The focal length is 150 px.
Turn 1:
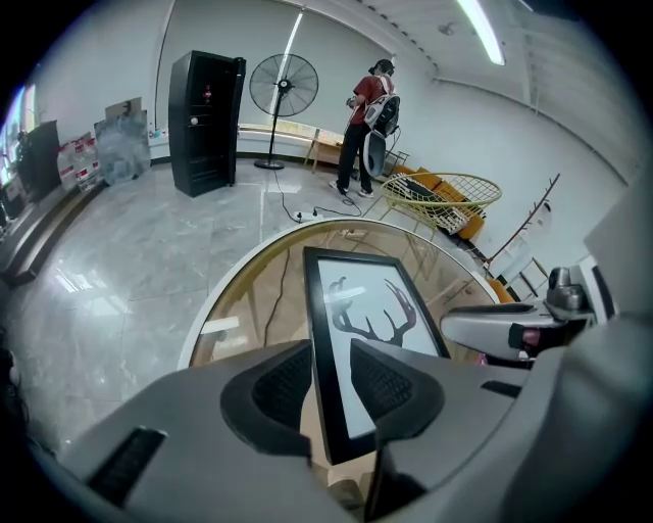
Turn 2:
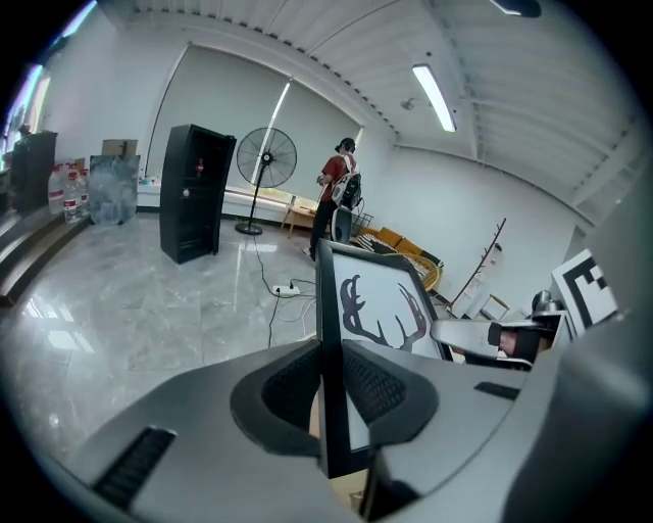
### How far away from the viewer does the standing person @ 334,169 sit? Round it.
about 5 ft

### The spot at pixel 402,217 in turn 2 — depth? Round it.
about 10 ft

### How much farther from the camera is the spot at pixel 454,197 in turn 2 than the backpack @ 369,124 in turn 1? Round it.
4 ft

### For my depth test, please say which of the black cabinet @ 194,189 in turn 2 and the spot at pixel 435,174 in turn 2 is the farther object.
the spot at pixel 435,174 in turn 2

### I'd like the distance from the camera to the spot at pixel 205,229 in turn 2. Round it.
about 4 ft

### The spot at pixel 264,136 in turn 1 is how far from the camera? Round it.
about 6 ft

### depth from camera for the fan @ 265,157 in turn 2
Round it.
about 5 ft

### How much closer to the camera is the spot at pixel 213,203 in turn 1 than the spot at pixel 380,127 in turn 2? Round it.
5 ft

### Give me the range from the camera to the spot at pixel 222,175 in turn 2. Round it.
about 3 ft

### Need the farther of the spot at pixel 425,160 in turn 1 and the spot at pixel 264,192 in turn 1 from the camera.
the spot at pixel 425,160 in turn 1

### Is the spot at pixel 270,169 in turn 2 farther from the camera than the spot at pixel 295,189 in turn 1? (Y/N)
Y

